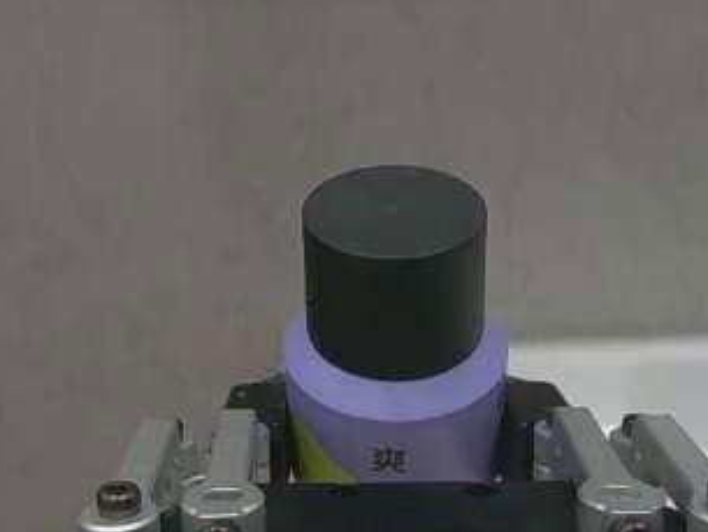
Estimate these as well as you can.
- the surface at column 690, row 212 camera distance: 0.565 meters
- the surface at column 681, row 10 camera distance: 0.529 meters
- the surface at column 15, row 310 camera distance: 0.599 meters
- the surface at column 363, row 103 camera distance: 0.551 meters
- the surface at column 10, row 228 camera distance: 0.583 meters
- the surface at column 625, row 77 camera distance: 0.542 meters
